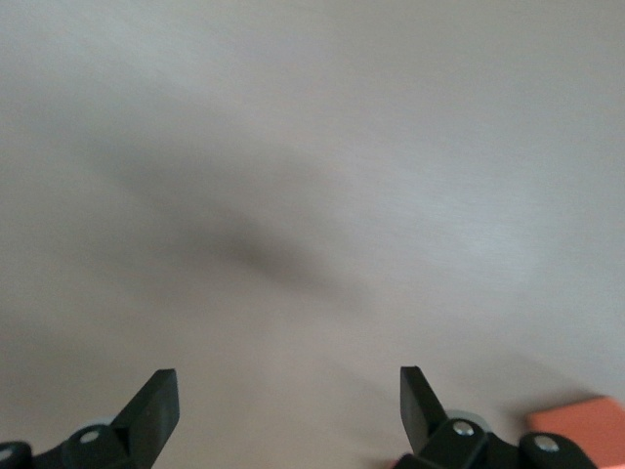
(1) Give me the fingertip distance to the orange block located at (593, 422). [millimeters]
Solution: 246 mm
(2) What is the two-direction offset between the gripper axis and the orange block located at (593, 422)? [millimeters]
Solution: right 211 mm, down 85 mm
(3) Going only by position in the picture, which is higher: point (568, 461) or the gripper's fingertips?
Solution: the gripper's fingertips
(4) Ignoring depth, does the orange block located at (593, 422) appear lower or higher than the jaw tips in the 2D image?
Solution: lower
